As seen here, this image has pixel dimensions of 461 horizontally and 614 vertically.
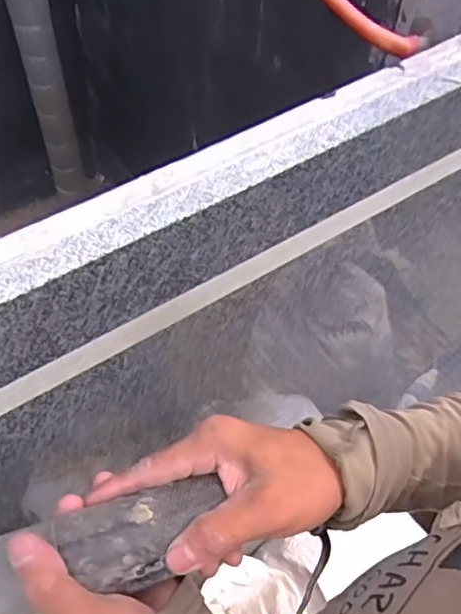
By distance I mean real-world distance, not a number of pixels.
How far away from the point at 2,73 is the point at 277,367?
3.545ft

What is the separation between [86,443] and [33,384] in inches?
4.16

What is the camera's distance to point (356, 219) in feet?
1.412

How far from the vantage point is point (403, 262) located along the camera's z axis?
197.7 centimetres

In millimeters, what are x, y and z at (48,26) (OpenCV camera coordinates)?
(-412, -615, 1491)

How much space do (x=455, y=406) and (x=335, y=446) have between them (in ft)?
0.338

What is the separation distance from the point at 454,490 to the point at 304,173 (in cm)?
21.8

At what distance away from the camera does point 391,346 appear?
4.815 ft

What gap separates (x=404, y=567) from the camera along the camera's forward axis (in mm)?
326

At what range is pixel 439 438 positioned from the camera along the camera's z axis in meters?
0.354

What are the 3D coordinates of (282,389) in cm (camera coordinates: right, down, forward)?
(13.4, 22.3, 149.3)

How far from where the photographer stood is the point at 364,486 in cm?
32.4

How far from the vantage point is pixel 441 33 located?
823 millimetres

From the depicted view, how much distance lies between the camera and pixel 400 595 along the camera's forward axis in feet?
0.980

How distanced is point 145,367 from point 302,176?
0.154 m

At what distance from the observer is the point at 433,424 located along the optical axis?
14.13 inches

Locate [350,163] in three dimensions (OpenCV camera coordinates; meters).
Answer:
(0.073, -0.082, 0.377)
